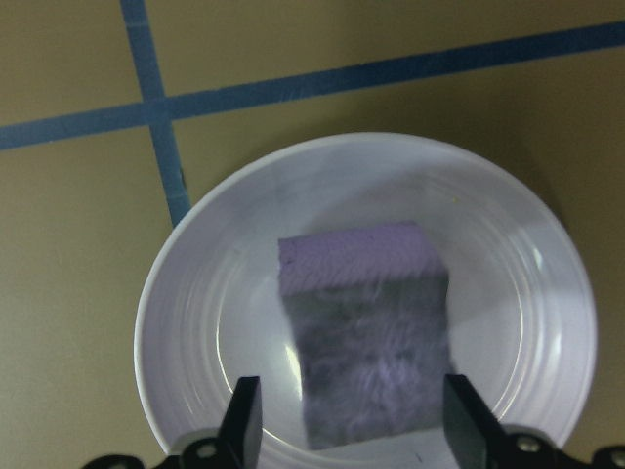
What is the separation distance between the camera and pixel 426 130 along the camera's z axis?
0.20 meters

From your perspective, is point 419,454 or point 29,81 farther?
point 419,454

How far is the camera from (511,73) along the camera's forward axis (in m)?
0.19

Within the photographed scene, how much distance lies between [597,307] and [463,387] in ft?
0.40

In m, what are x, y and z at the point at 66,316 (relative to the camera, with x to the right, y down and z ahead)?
(-0.123, 0.041, 0.220)

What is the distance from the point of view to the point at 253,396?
0.447ft

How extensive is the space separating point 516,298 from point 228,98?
15.9 cm

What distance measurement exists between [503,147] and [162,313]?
0.17 metres

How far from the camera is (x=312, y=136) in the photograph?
200 mm

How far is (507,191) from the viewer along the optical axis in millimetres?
185

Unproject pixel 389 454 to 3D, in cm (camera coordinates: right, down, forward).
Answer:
(3.7, 11.6, 23.4)

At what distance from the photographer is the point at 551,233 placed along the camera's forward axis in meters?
0.19

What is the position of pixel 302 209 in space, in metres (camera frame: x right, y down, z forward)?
(-0.007, -0.010, 0.201)

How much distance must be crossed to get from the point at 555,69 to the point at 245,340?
0.18 m

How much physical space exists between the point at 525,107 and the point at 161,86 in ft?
0.52

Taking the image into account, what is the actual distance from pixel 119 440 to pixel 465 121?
235 mm

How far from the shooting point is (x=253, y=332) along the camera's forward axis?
21.8cm

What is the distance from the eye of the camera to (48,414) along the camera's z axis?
0.23 metres

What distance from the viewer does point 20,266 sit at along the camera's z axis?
214mm

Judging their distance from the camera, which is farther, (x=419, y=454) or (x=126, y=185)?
(x=419, y=454)

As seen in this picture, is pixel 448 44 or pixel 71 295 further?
pixel 71 295
